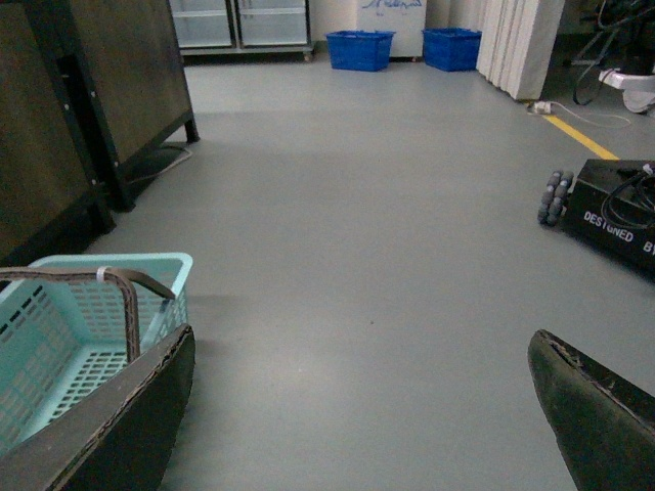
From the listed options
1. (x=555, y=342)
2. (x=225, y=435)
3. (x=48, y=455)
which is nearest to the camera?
(x=48, y=455)

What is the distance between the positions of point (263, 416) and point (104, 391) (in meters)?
0.657

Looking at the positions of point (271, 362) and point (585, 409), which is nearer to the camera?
point (585, 409)

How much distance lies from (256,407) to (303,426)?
8.9cm

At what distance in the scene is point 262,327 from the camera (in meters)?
0.850

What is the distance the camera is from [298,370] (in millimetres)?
755

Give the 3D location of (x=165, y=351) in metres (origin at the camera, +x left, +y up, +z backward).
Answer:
(0.034, -0.021, -0.085)

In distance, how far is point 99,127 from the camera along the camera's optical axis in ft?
3.644

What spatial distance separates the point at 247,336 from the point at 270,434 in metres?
0.229

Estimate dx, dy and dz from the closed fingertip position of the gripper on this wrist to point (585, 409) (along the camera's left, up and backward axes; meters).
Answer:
(-0.043, -0.009, 0.021)

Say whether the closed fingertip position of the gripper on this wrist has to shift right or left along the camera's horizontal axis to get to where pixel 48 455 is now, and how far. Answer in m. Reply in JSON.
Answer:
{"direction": "left", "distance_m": 0.050}

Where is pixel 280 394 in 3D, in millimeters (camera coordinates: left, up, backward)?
(83, -253, -713)

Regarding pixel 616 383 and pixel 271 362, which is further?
pixel 271 362

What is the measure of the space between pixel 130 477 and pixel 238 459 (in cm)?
61.8

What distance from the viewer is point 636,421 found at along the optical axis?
69mm

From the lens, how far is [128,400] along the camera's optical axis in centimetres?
7.2

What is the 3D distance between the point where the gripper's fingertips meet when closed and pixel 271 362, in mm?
707

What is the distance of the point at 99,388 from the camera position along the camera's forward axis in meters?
0.073

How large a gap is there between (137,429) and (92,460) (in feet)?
0.037

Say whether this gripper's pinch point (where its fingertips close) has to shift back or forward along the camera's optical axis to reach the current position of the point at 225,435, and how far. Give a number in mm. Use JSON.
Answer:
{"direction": "forward", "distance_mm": 550}

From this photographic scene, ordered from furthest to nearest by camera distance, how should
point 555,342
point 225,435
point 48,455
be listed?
1. point 225,435
2. point 555,342
3. point 48,455

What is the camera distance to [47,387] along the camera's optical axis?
2.286 ft

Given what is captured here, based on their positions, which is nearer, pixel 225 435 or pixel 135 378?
pixel 135 378

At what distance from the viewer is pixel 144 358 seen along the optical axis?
3.26 inches

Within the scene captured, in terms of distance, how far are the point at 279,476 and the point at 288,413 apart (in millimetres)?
103

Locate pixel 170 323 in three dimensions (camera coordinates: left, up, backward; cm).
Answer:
(25.3, -11.8, -65.3)

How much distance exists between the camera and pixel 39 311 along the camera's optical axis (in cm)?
69.2
